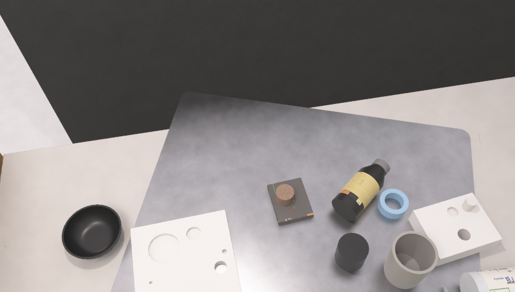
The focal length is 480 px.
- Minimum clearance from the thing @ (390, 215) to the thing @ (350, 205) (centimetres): 0.5
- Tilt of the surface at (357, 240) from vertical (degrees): 90
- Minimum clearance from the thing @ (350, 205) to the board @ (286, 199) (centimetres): 3.4
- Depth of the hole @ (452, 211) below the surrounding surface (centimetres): 0.7
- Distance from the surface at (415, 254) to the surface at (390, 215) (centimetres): 7.7
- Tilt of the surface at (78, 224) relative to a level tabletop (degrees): 52
